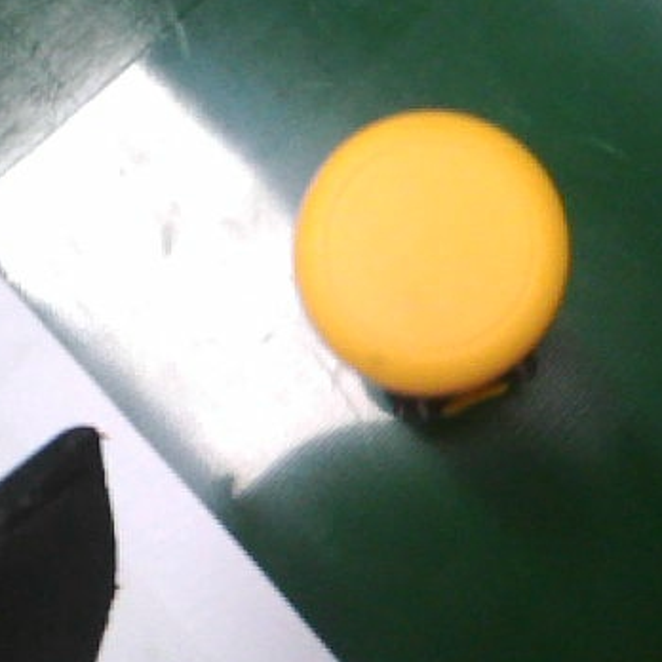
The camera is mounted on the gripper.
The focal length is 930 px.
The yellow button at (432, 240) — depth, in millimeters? I'd estimate 121 millimeters.
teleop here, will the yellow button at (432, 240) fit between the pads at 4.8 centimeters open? Yes
